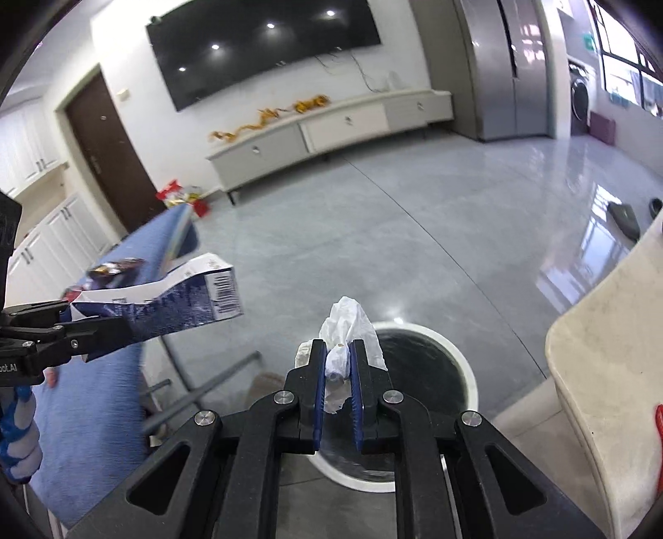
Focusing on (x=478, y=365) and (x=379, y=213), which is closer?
(x=478, y=365)

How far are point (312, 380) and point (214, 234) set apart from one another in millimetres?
1561

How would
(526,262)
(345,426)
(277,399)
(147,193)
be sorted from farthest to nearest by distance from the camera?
(147,193) → (526,262) → (345,426) → (277,399)

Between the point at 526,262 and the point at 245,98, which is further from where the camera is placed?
the point at 245,98

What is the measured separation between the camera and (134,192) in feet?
6.564

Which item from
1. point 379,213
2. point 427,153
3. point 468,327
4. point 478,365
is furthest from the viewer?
point 427,153

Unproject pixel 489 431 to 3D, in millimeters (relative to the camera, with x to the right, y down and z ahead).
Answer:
(47, 45, 57)

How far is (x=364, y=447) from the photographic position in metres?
0.063

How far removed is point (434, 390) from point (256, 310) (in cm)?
66.0

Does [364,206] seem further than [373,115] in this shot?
No

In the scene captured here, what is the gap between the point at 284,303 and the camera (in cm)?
84.4

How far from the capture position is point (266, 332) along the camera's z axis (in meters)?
0.776

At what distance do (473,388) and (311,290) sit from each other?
0.645m

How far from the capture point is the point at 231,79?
1224 millimetres

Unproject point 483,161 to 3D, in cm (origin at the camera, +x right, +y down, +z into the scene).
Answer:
(88.3, -72.6, 122.5)

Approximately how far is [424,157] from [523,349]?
1325 mm

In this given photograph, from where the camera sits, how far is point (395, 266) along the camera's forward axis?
32.58 inches

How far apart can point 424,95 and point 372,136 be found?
1.755 ft

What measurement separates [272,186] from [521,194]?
1537 mm

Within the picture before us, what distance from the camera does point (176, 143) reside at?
1441 mm

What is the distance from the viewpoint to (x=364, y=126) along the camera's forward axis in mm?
1506

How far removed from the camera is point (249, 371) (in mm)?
689

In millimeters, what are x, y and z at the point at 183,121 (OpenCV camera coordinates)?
(-1128, -1186, 1350)
